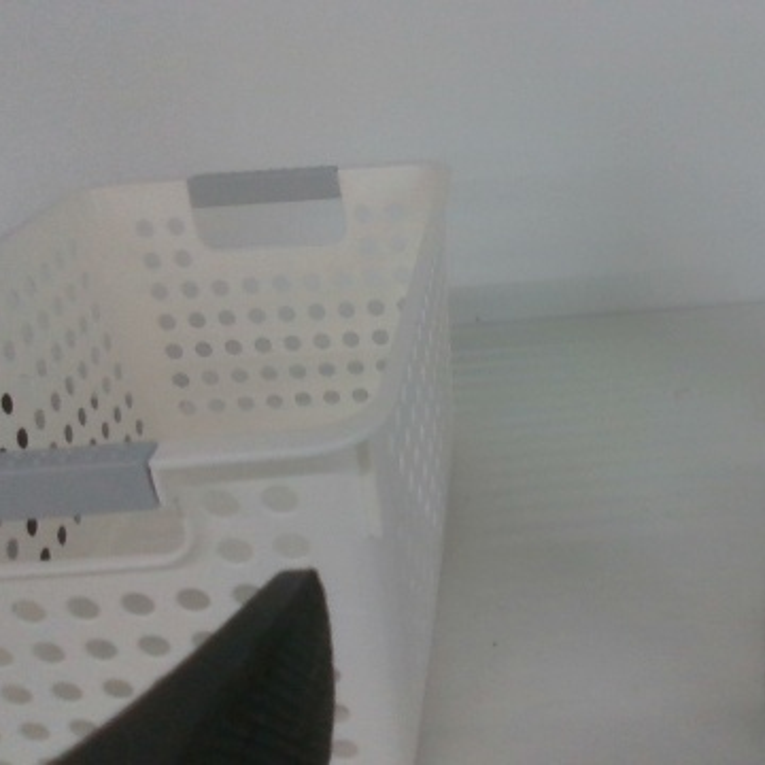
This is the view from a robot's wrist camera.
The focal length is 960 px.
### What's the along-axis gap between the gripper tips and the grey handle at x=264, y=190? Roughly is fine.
Roughly 35 centimetres ahead of the tips.

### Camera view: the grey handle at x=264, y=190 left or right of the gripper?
I'd say left.

